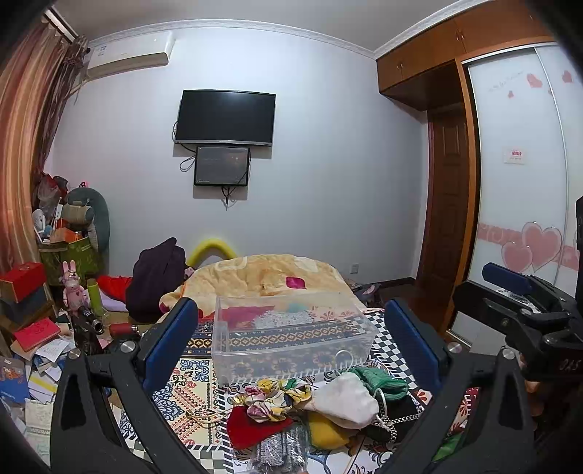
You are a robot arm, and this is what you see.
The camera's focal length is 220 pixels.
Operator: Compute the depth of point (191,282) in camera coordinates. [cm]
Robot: It's roughly 86.1cm from the lens.
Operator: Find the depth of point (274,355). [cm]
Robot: Depth: 27.7cm.
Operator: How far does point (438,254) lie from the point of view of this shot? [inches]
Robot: That's 79.0in.
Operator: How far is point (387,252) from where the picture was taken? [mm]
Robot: Maybe 2202mm.
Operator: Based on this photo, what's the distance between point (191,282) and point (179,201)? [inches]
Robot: It comes to 35.7in.
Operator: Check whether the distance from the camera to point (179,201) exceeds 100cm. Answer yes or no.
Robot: yes
